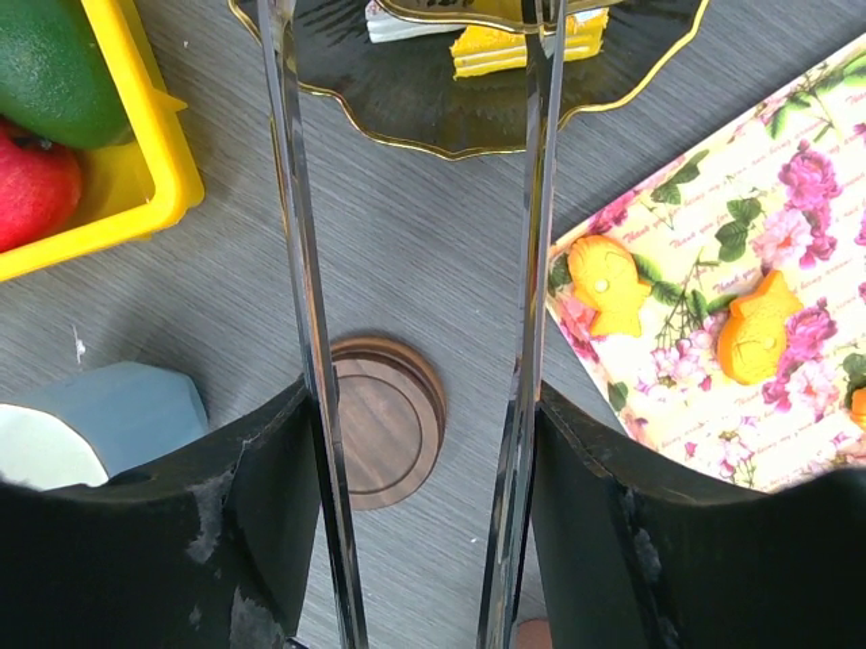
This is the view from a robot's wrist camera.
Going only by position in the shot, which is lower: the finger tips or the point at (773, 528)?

the point at (773, 528)

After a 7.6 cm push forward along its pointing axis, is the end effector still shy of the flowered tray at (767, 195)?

yes

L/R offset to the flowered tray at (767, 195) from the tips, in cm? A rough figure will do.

right 18

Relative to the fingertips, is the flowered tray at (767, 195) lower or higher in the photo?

higher

